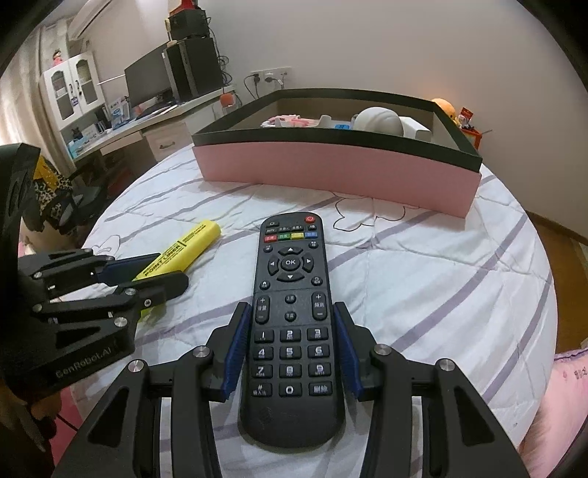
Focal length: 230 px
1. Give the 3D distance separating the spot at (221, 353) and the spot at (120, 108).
231.3cm
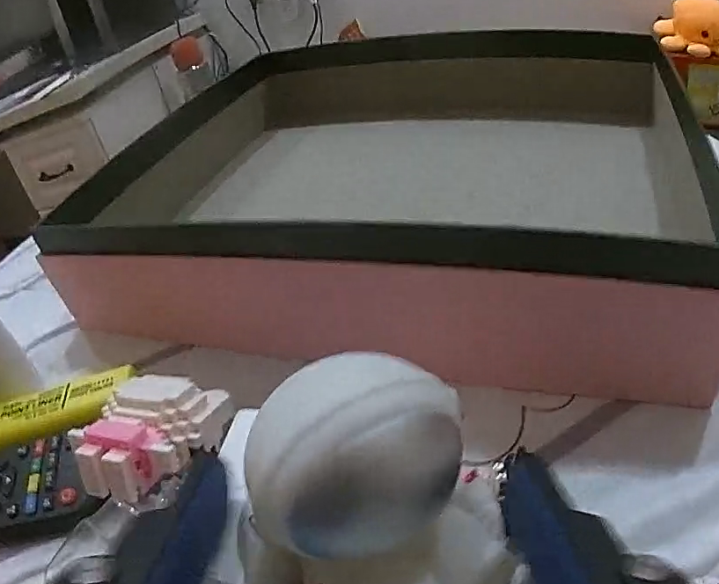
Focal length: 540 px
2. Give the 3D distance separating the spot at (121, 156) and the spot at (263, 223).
15.4cm
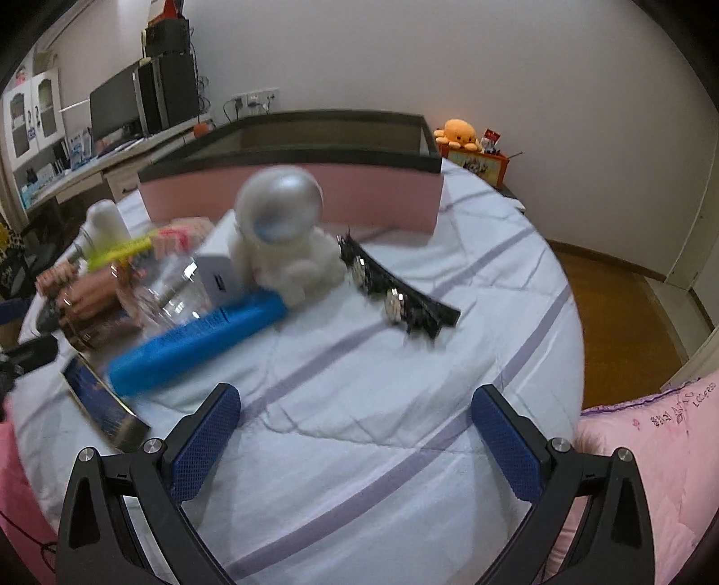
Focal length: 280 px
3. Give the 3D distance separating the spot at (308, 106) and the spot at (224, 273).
129.2cm
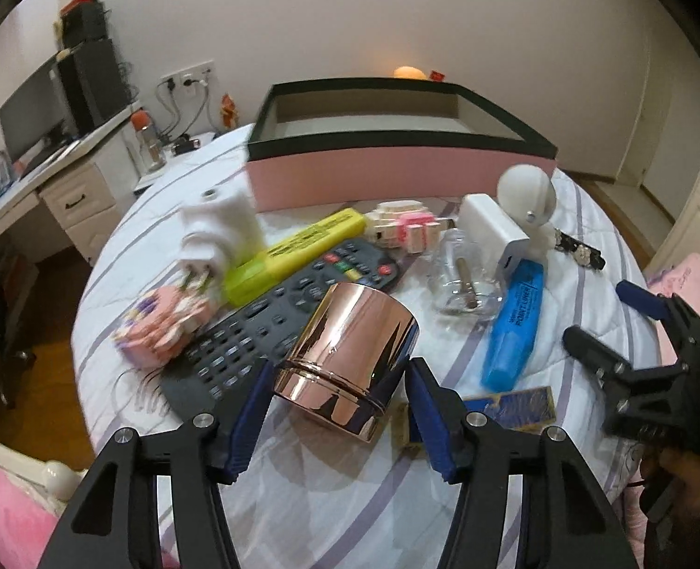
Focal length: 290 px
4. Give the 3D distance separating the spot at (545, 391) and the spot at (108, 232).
118.7cm
